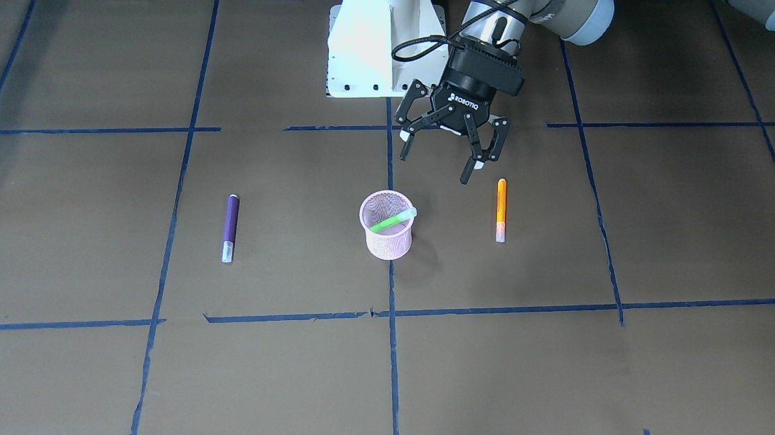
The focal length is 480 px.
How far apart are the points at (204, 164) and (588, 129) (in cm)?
78.1
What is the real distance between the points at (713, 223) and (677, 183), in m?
0.10
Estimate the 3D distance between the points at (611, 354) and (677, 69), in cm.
70.1
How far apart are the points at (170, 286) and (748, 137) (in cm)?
117.7
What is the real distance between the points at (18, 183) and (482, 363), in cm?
91.2
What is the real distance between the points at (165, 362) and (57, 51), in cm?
75.5
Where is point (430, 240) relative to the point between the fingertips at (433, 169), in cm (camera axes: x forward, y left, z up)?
21.7, 0.2, -9.2
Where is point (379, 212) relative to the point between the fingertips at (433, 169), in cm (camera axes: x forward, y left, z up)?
21.7, 9.5, -4.0
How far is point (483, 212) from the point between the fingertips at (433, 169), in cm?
26.9
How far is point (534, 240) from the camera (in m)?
0.91
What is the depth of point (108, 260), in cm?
84.9
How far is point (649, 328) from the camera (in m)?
0.84
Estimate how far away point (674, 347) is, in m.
0.84
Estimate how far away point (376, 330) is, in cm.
81.7
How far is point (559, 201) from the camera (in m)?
0.95
